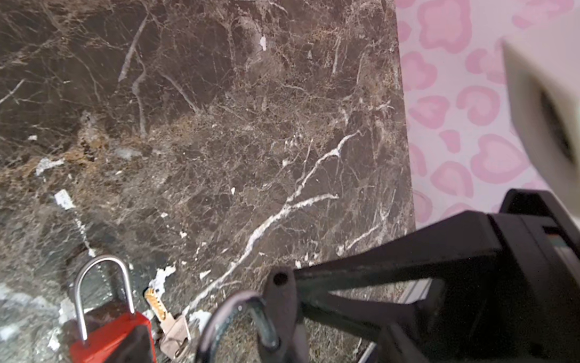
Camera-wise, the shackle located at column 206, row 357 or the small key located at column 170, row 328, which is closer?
shackle
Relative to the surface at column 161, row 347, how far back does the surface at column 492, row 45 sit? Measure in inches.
11.3
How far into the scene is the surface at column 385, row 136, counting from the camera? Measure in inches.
19.5
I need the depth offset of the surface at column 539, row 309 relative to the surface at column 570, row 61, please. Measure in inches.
1.8
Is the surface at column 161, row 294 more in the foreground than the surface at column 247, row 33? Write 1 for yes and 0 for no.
1
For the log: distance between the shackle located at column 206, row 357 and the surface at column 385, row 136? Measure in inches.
17.3
